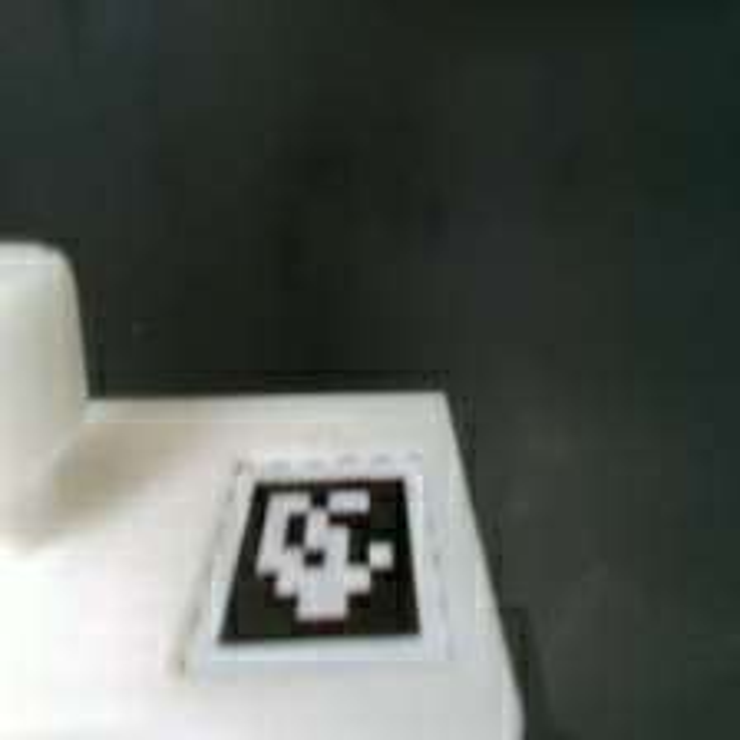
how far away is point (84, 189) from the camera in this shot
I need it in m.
0.124 m
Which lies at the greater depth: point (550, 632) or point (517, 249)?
point (550, 632)
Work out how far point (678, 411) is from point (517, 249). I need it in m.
0.051 m
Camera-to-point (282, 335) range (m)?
0.131 m
